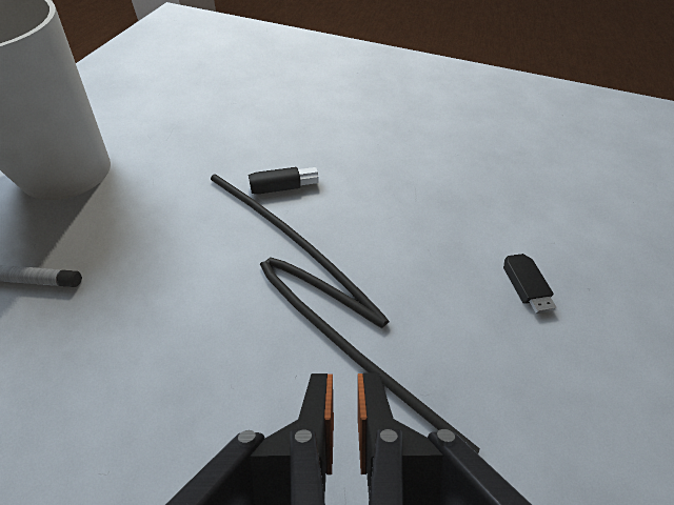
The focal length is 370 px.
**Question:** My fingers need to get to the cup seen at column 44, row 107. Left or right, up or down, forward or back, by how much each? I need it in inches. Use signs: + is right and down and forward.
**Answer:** -7.1, -4.5, 4.7

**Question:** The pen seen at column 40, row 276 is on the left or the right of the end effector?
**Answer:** left

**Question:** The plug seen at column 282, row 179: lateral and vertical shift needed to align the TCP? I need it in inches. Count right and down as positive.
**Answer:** -1.9, -2.7

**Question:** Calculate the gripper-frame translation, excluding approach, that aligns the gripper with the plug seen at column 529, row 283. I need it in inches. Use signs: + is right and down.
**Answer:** 4.9, -0.1

